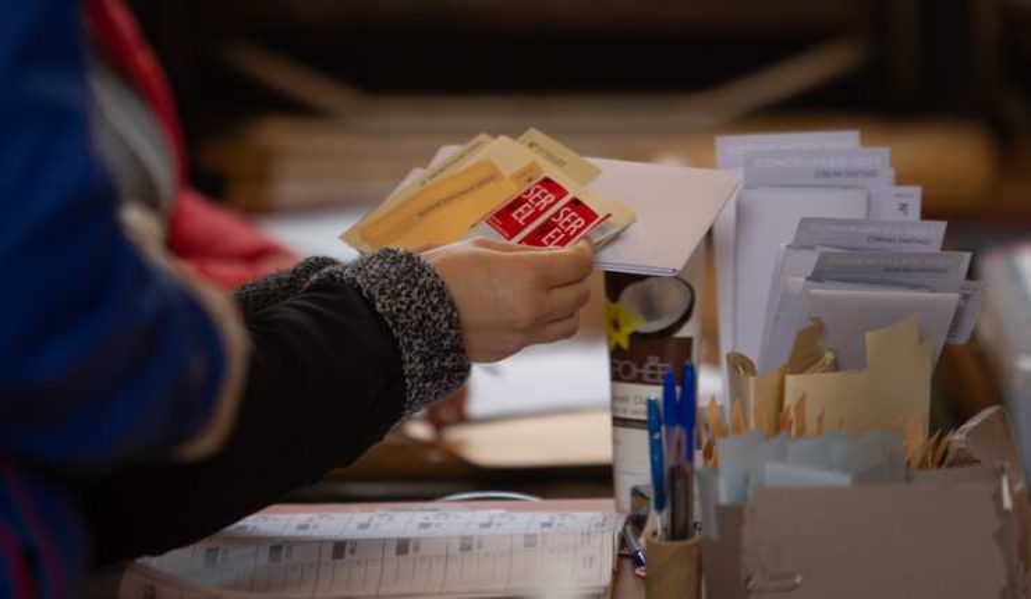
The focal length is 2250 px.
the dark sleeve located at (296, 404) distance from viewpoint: 153 cm
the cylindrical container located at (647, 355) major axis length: 22 cm
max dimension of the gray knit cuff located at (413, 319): 11 cm
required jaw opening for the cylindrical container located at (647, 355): 7 cm
